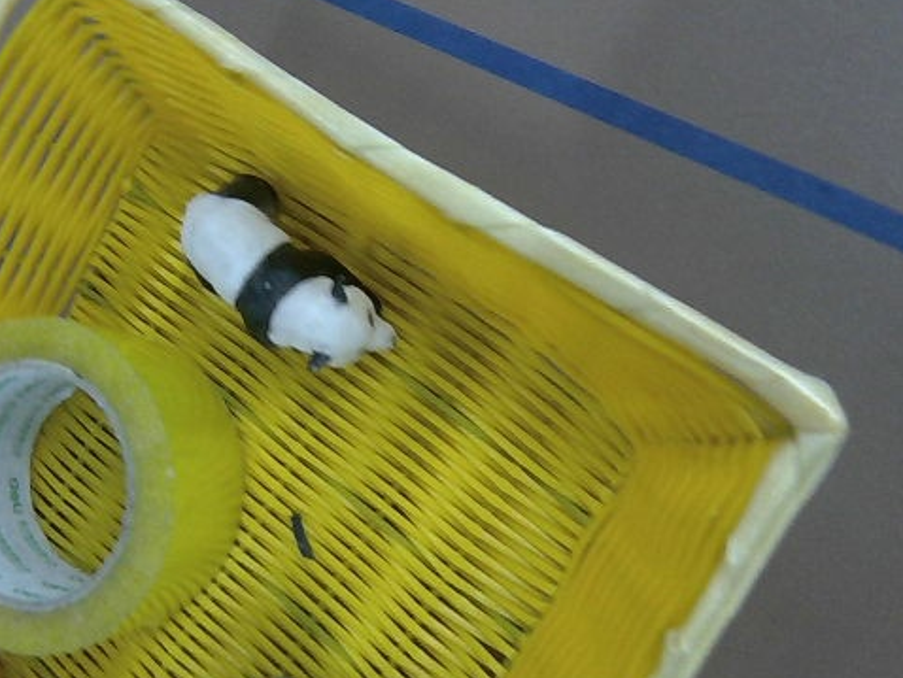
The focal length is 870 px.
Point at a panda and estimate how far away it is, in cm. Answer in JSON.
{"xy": [297, 299], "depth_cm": 26.8}
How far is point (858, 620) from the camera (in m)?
0.26
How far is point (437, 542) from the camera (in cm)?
29.4
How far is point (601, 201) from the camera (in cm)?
28.8
